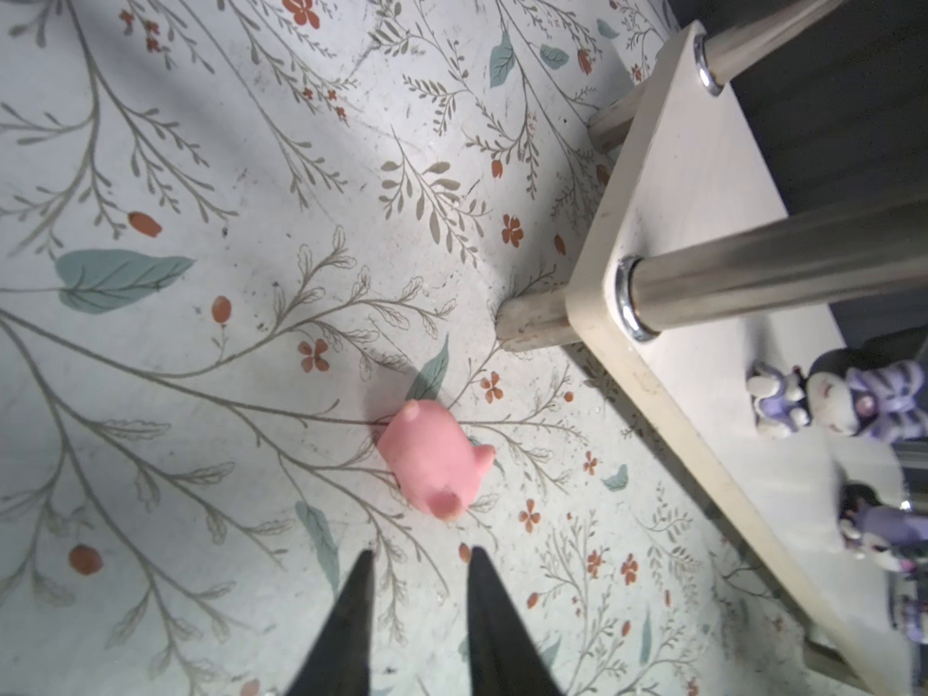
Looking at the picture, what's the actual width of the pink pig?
4.2 centimeters
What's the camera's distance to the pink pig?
13.9 centimeters
